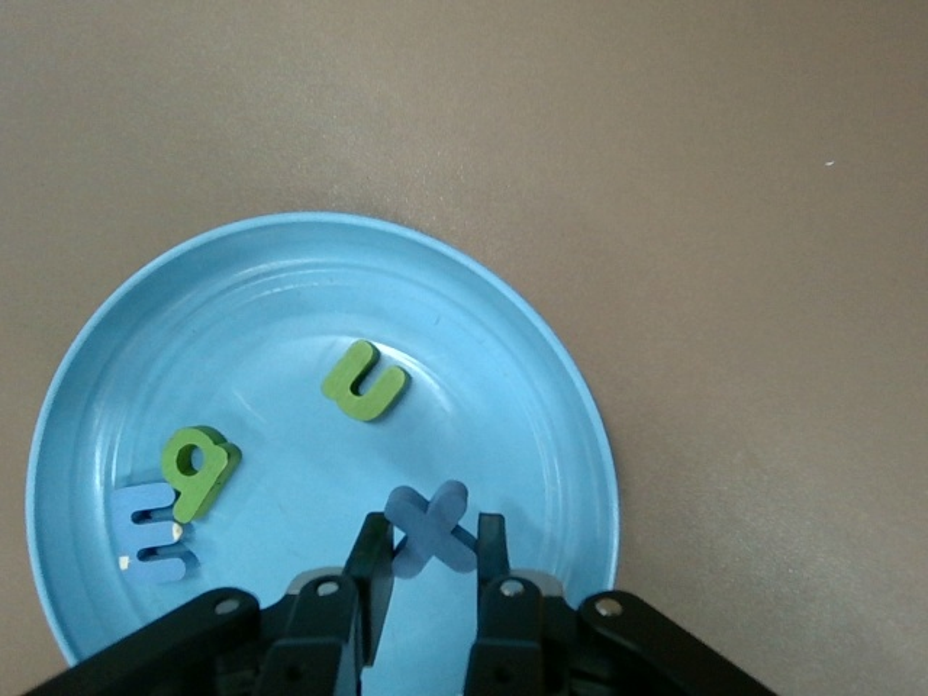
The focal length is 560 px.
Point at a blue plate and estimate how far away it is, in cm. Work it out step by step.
Position in the image: (224, 337)
Opposite edges: (31, 455), (586, 389)
Size in the image = sqrt((586 - 31)^2 + (455 - 389)^2) = 559 px
Actual size: about 18.7 cm
Depth = focal length * actual size / size in the image = 560 * 18.7 / 559 = 18.7 cm
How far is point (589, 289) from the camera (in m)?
0.200
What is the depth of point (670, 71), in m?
0.197
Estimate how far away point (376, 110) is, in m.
0.205
